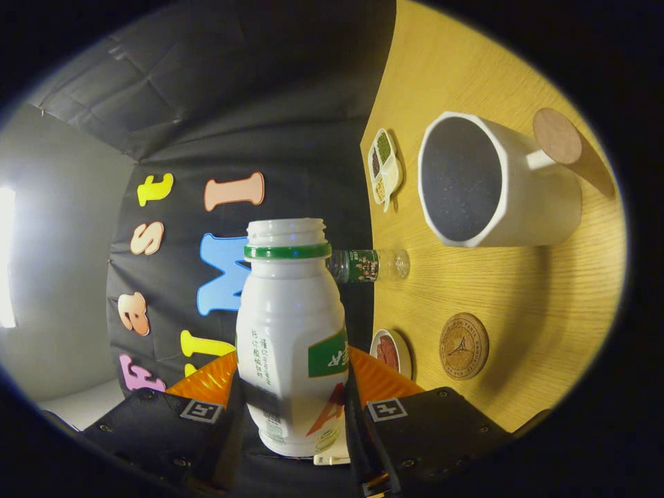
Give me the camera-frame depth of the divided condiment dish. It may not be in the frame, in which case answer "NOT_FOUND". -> Estimated at 48.7 cm.
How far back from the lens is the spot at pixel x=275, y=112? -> Maybe 80.2 cm.
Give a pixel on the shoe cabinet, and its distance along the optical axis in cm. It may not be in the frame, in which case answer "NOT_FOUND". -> NOT_FOUND
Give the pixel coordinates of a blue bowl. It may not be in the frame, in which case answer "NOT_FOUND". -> NOT_FOUND
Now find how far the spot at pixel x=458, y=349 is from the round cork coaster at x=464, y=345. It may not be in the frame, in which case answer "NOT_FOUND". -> The distance is about 1.4 cm.
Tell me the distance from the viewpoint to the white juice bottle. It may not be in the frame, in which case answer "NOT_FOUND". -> The white juice bottle sits about 7.9 cm away.
